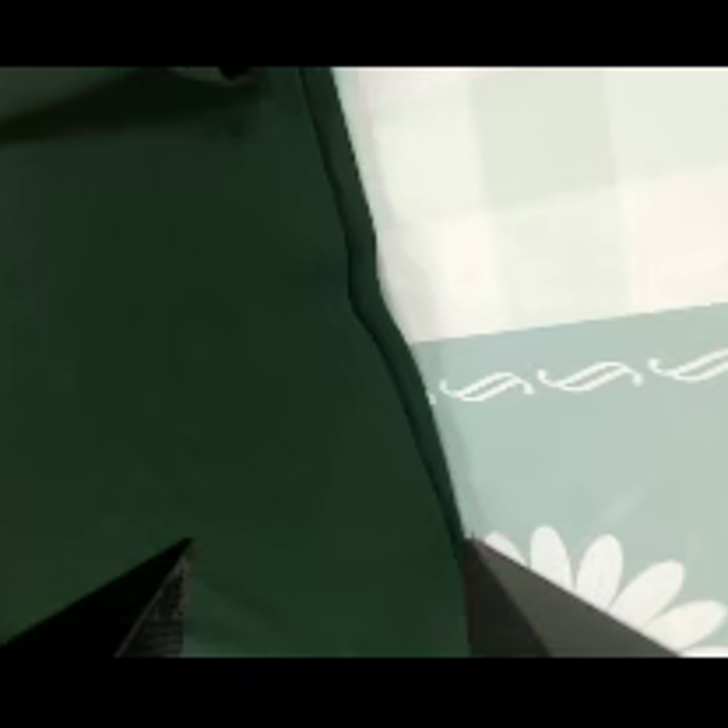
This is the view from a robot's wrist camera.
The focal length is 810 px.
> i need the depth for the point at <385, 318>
Roughly 28.9 centimetres.
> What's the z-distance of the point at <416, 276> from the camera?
It's 28.4 centimetres away.
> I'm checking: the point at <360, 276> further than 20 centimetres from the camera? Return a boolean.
true
